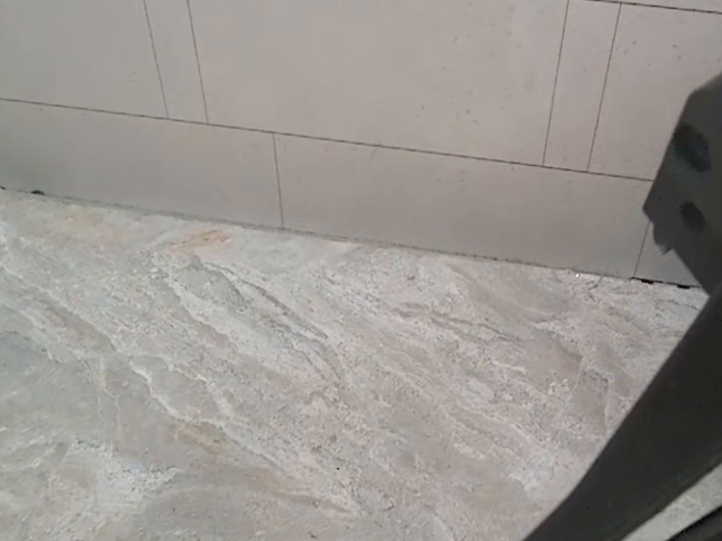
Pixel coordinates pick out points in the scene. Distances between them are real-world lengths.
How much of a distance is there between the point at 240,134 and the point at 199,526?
0.374 meters

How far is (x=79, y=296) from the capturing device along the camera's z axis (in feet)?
2.015

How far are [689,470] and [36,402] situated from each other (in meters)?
0.505

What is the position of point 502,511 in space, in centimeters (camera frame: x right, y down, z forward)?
(8.7, 14.1, 44.3)

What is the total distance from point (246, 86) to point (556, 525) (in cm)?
62.6

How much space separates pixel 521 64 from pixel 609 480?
0.558 meters

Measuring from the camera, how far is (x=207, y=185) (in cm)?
75.7

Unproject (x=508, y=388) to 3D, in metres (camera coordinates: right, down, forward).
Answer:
(0.104, 0.082, 0.523)

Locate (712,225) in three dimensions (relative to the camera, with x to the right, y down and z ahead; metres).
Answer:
(0.059, -0.006, 0.127)

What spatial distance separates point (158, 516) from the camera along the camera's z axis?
44.9cm

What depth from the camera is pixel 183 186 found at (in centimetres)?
76.3

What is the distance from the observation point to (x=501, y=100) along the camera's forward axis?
2.117ft

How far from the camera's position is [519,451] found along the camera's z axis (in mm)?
479

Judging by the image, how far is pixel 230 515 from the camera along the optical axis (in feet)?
1.467

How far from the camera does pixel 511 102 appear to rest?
0.645m

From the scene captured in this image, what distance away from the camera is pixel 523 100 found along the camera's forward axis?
64.1 cm
